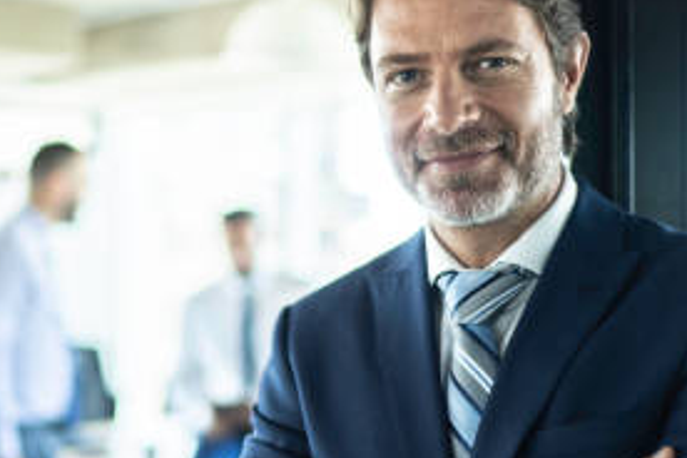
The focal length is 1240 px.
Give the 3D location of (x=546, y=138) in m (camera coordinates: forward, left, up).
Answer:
(1.45, -0.23, 0.10)

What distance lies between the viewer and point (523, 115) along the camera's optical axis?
1.43 metres

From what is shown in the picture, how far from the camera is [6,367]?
407 cm

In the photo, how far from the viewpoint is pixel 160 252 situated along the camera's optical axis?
10470 millimetres

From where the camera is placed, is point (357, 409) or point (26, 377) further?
point (26, 377)

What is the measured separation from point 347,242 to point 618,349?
739cm

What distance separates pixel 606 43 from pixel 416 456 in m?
0.56

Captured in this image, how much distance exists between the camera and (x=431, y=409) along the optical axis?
143cm

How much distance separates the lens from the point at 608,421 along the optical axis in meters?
1.33

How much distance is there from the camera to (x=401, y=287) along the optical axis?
1.54 meters

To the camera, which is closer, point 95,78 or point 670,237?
point 670,237

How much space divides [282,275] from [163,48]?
3.47 metres

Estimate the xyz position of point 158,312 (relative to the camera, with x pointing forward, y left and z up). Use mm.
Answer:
(10534, 1584, -712)

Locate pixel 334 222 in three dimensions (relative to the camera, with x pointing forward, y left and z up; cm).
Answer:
(887, 7, 4)

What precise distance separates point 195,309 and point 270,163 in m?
4.00

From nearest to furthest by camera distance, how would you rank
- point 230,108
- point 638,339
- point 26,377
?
point 638,339, point 26,377, point 230,108

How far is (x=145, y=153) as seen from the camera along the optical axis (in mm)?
10240

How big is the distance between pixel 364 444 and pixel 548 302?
271mm

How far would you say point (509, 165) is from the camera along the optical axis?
4.67ft

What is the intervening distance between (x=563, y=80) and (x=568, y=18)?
0.07 m

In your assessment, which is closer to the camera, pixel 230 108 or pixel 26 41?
pixel 26 41

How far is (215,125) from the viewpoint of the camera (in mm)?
9724

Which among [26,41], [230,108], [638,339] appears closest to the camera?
[638,339]
